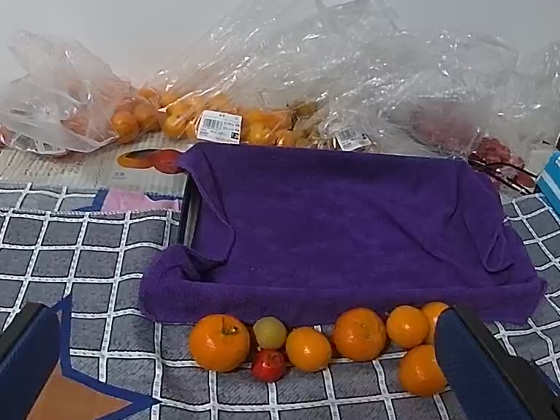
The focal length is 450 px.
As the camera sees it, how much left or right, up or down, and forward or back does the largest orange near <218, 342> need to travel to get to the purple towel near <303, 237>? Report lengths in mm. 73 millimetres right, then 56 millimetres up, then 134 millimetres forward
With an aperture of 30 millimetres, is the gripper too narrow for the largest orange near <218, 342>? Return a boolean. true
